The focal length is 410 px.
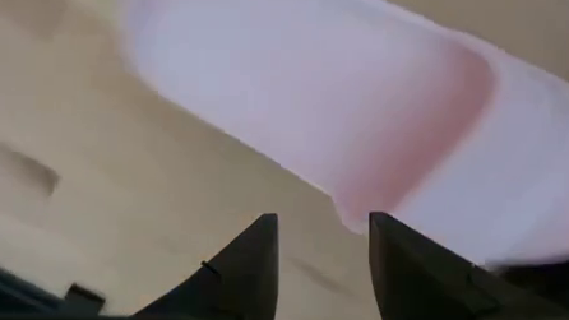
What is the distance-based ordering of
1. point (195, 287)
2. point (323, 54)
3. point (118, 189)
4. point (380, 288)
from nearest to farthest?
point (195, 287), point (380, 288), point (323, 54), point (118, 189)

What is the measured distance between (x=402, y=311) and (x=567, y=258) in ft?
0.712

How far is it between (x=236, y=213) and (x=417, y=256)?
0.189 m

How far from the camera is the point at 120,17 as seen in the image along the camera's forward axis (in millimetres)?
210

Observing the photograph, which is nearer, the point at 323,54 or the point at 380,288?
the point at 380,288

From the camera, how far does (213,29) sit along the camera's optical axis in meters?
0.209

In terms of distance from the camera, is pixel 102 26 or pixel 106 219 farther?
pixel 106 219

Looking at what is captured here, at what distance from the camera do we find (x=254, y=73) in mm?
218

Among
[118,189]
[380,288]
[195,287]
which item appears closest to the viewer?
[195,287]

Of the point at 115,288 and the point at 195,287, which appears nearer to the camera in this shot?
the point at 195,287

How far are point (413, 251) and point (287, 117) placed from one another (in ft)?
0.510

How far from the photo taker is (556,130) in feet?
0.696

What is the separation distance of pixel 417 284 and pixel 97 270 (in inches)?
10.65

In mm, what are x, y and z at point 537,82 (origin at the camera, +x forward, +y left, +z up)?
(207, -128, 39)

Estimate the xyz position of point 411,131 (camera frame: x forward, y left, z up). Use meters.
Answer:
(0.226, -0.070, 0.015)

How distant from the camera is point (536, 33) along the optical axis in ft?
0.651

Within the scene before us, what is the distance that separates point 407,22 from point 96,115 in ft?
0.581

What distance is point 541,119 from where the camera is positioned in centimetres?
21.1

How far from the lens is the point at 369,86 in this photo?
0.216 meters

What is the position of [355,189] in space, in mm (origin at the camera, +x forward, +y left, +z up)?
(244, -42, -17)

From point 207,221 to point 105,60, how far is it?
0.113 metres

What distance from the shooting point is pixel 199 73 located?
0.723ft

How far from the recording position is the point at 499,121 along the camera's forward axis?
8.49 inches
